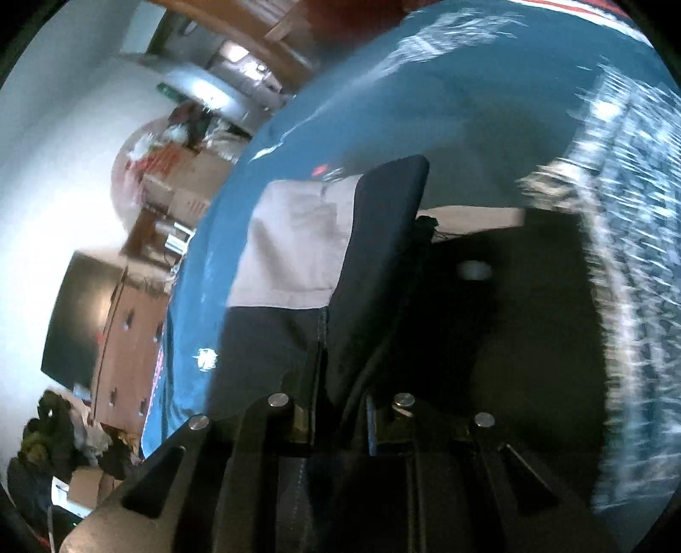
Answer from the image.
Prompt: Please report the distance between the lens and point [217, 158].
[1] 1.63 m [2] 2.50 m
Response: [1] 1.63 m

Prompt: Does point [484, 149] fall at a range of less than 0.33 m from the camera?
[1] No [2] Yes
Response: [2] Yes

Prompt: Point [411, 99] is how far from the camera?
[1] 0.28 m [2] 0.15 m
Response: [1] 0.28 m

Prompt: Which of point [218, 141] or point [517, 151] is the shorter distance from the camera?
[1] point [218, 141] [2] point [517, 151]
Response: [2] point [517, 151]

